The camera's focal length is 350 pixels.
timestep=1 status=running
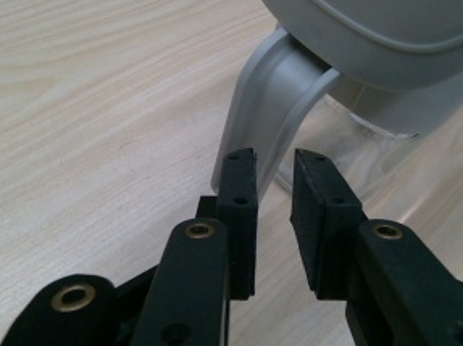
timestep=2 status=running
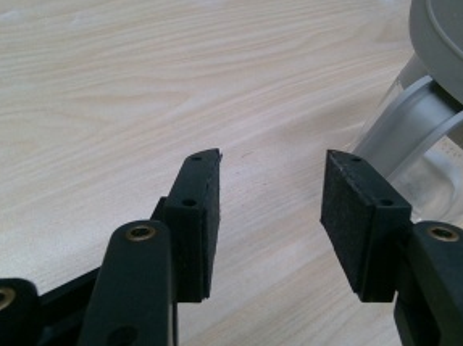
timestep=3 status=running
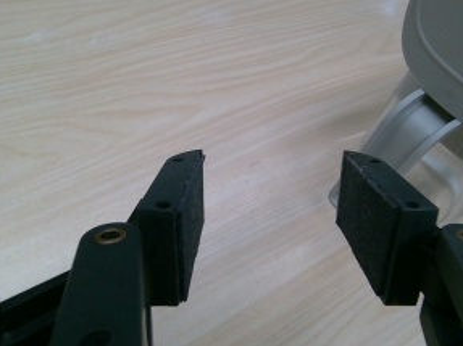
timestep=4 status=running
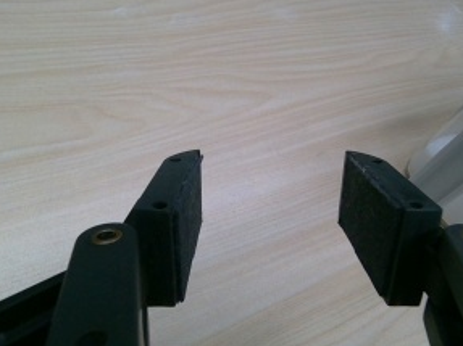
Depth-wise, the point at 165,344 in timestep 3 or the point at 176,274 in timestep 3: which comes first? The point at 176,274 in timestep 3.
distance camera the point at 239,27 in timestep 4 29.7 cm.
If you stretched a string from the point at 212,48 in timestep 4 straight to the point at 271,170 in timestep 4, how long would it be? 11.7 cm.
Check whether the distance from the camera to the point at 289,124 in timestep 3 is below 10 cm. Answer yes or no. No.
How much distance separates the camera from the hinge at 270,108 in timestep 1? 10.1 cm.
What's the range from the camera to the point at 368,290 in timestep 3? 18.1 cm.
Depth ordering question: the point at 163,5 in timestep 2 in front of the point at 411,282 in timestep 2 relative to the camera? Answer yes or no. No.
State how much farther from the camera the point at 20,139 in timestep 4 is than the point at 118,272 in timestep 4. 12.3 cm.
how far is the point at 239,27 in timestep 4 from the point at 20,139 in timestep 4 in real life 19.2 cm.
